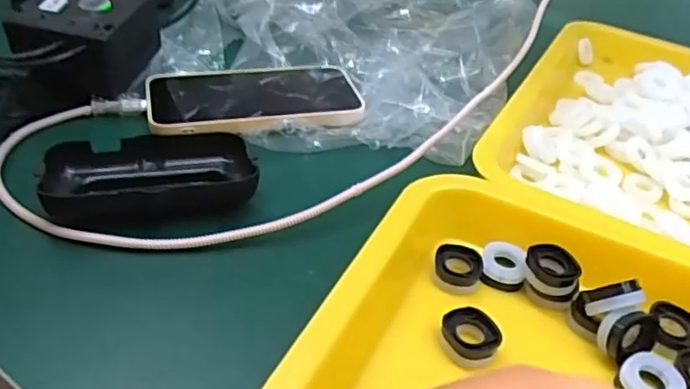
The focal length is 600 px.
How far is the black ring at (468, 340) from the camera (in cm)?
27.4
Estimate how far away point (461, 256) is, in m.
0.307
